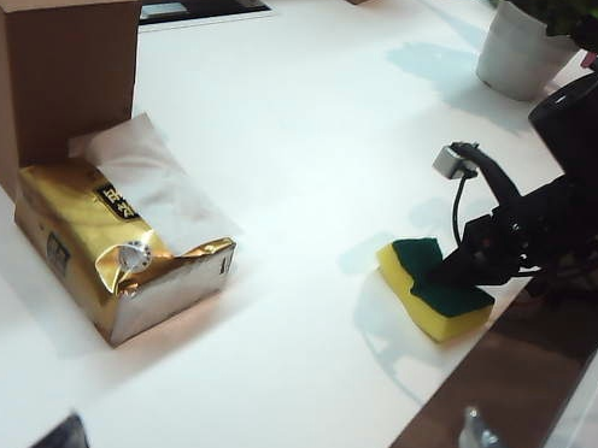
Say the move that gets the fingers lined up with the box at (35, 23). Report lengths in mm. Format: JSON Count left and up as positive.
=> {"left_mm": 172, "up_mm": 20}
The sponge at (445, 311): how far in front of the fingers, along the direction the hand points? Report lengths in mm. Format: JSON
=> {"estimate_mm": 308}
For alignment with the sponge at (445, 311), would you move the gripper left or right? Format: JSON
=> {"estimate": "right"}
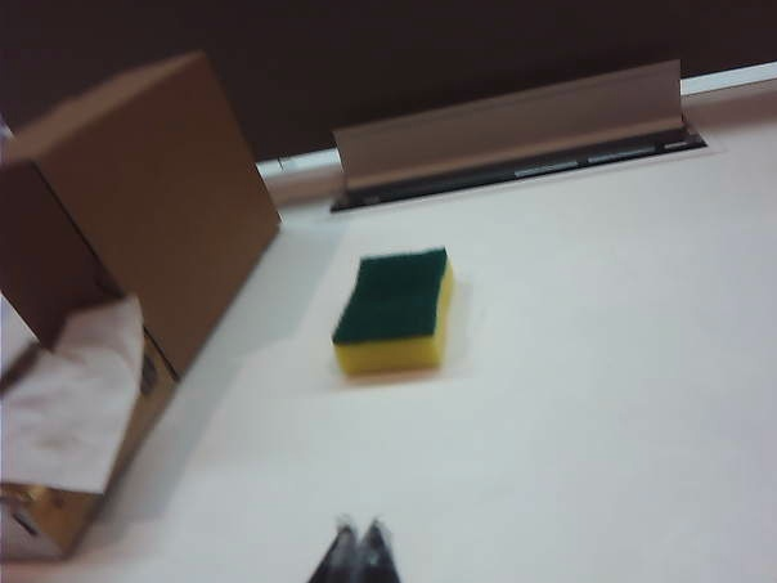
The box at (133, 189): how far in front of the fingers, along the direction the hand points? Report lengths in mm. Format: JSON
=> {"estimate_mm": 328}
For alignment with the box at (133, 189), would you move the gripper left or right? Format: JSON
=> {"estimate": "left"}
